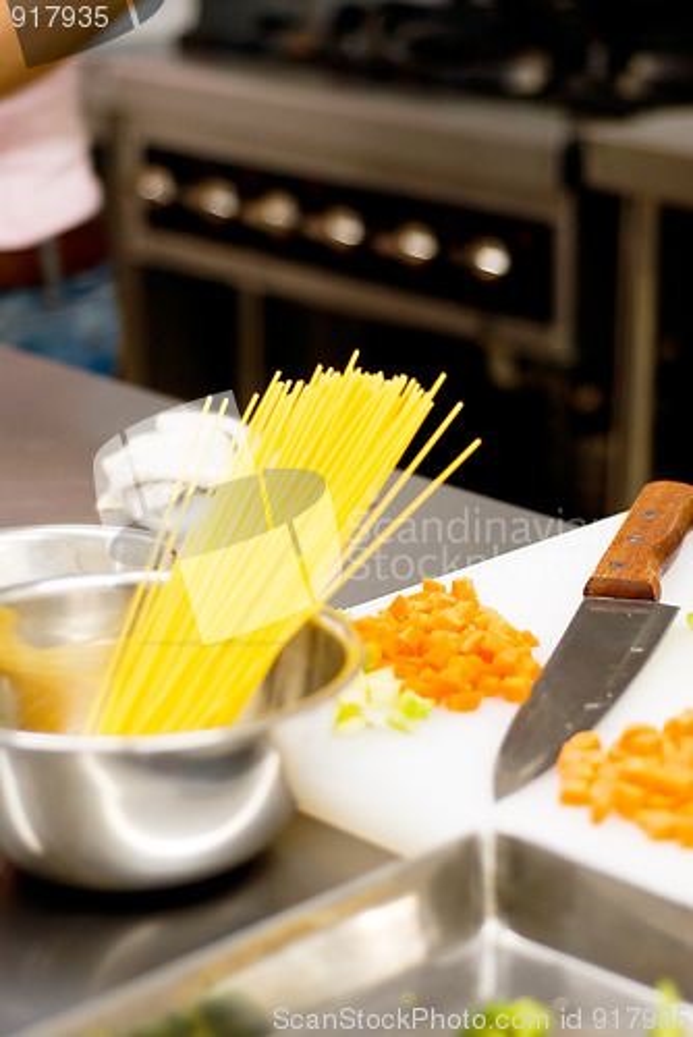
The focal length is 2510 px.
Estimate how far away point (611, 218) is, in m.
2.845
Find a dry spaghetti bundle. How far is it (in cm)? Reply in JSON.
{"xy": [264, 544], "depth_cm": 131.8}
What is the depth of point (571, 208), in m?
2.832
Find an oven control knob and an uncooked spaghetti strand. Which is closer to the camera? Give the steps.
Oven control knob: at (407, 243), depth ≈ 309.8 cm
Uncooked spaghetti strand: at (150, 567), depth ≈ 136.0 cm
Compare the depths: 136.0 < 309.8
Answer: uncooked spaghetti strand
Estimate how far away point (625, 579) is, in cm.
158.3
